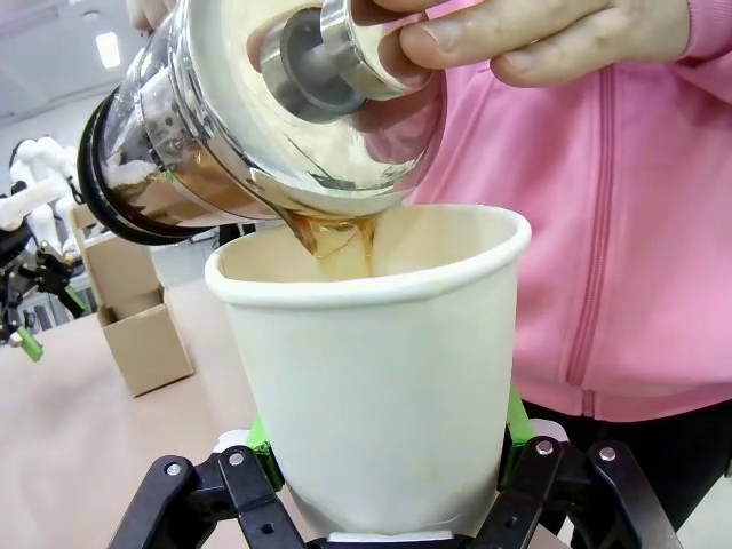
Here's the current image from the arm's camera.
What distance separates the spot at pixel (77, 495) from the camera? ~269 mm
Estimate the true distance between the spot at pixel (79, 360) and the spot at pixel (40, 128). ~6323 mm
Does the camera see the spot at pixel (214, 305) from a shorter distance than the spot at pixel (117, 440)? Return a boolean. False
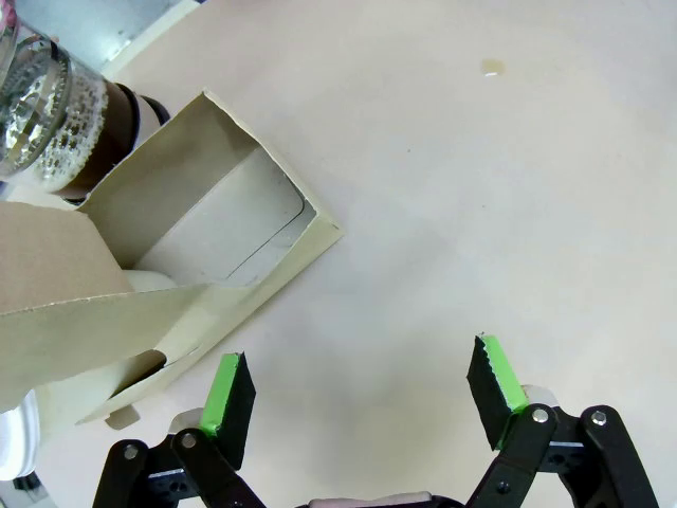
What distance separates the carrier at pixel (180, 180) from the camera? ~216 mm
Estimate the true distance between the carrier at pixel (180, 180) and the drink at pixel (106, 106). ~69 mm
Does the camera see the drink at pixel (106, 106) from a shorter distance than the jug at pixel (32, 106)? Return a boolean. False
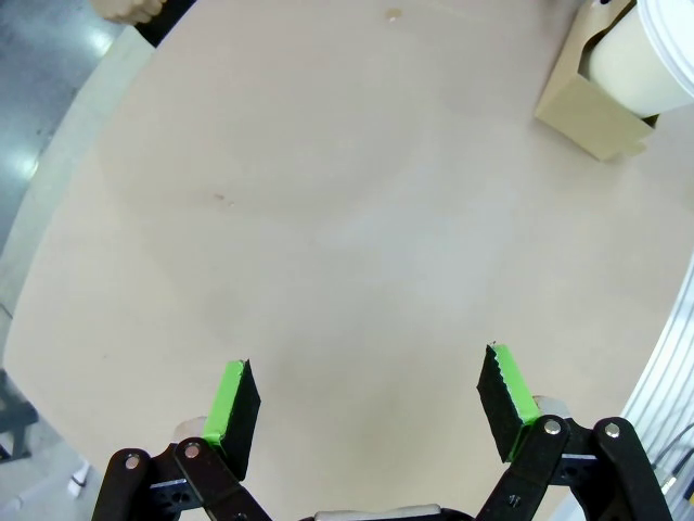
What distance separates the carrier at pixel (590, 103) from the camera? ~251 mm
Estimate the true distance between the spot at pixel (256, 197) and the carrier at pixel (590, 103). ~292 mm
